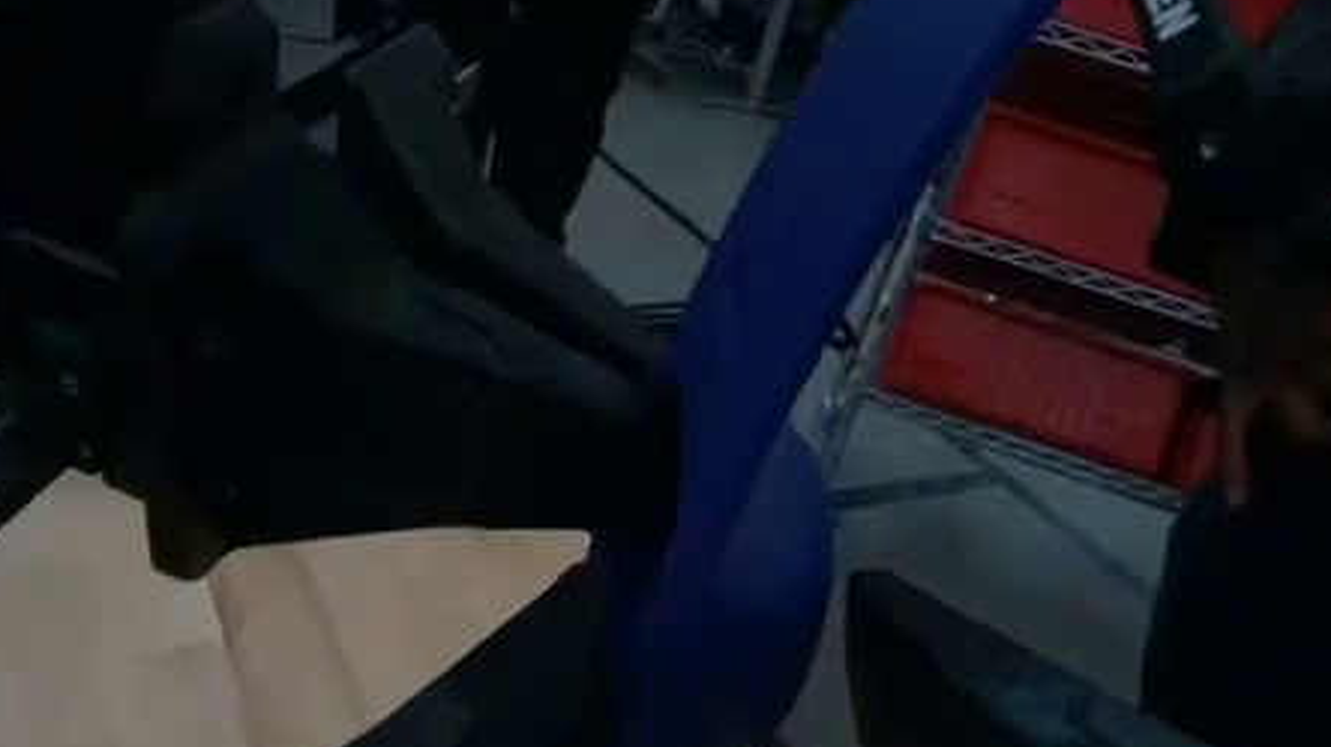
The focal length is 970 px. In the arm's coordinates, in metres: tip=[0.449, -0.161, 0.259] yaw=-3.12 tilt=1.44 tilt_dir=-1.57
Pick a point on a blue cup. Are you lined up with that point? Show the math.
Blue cup: pixel (741, 475)
Going straight down, the gripper lands at: (749, 622)
Offset right in the picture ≈ -0.005 m
Offset up in the picture ≈ 0.004 m
Picture right, in the arm's axes = (cos(yaw), sin(yaw)) = (cos(-3.12), sin(-3.12)) = (-1.000, -0.022)
Picture up, in the arm's axes = (-sin(yaw), cos(yaw)) = (0.022, -1.000)
Move = offset right × picture right + offset up × picture up = -0.005 × (-1.000, -0.022) + 0.004 × (0.022, -1.000) = (0.005, -0.004) m
Goal = tip + move = (0.449, -0.161) + (0.005, -0.004) = (0.454, -0.165) m
Distance to move = √(0.005² + (-0.004)²) = 0.006 m
Lined up (within 0.02 m)? 0.006 < 0.02, so yes
